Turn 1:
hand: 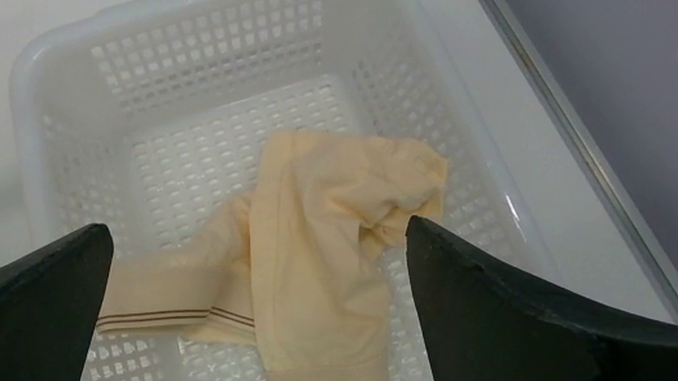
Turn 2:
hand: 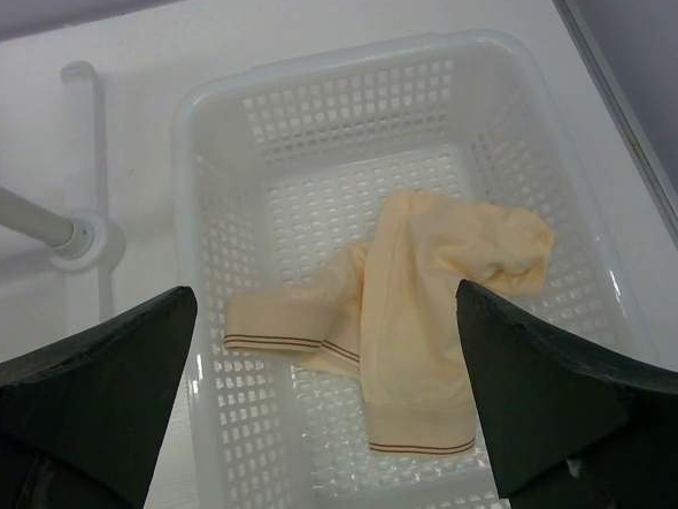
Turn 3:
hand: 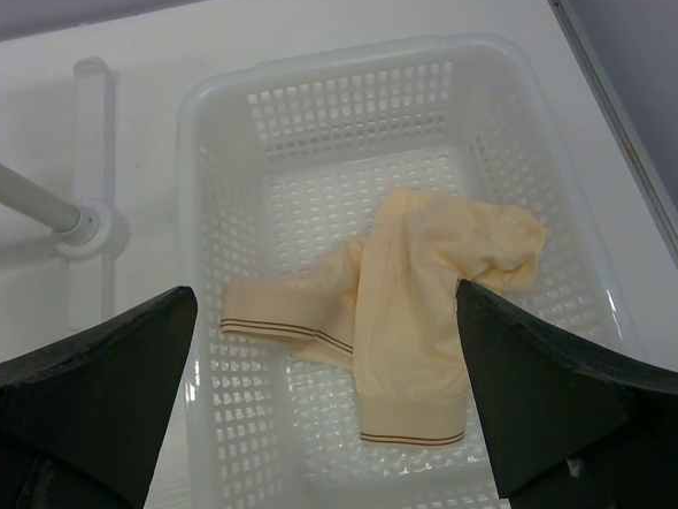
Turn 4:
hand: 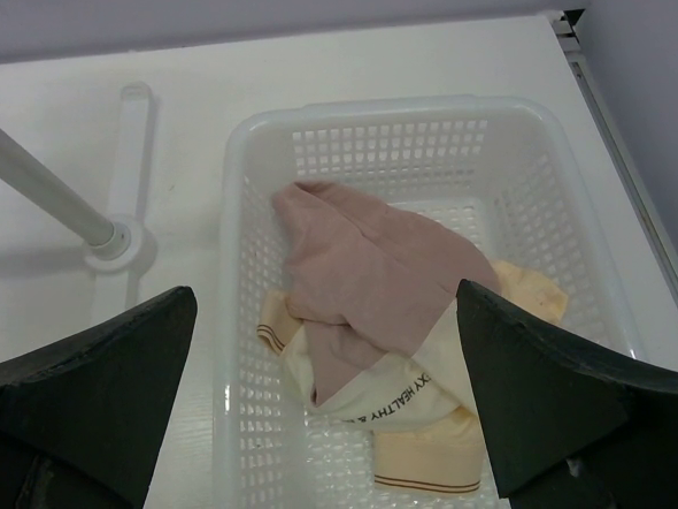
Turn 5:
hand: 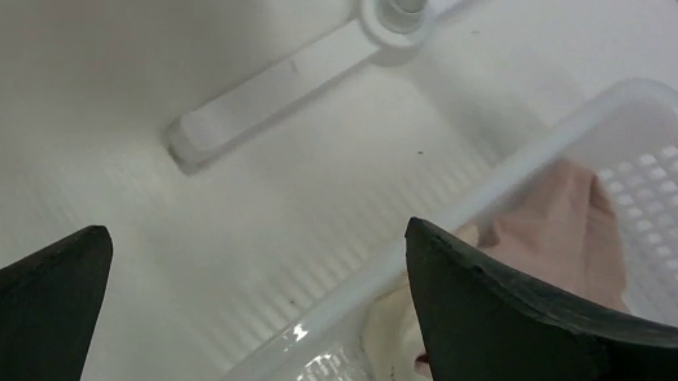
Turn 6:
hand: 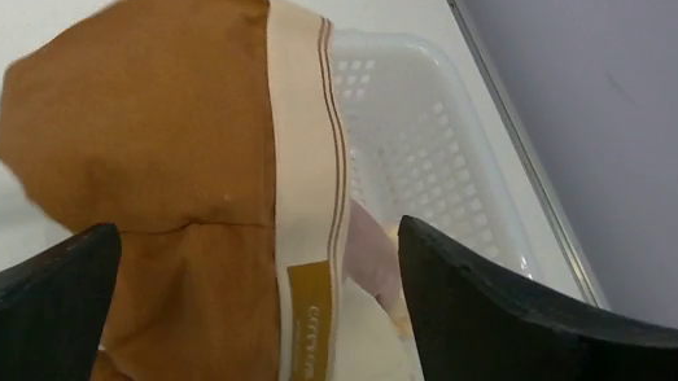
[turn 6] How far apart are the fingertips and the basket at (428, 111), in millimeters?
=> 245 mm.
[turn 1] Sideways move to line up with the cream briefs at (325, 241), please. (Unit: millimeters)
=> Estimate: 37 mm to the right.
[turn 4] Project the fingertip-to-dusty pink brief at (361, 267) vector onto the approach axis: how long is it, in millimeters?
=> Estimated 139 mm.
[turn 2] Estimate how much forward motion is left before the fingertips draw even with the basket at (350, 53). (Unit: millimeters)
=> 231 mm from the fingertips.
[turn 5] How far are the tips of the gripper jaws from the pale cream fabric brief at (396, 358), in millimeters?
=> About 165 mm straight-line.
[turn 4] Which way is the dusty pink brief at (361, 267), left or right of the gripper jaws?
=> The answer is right.
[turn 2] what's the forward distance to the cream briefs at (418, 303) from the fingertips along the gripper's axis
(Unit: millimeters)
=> Looks like 94 mm.
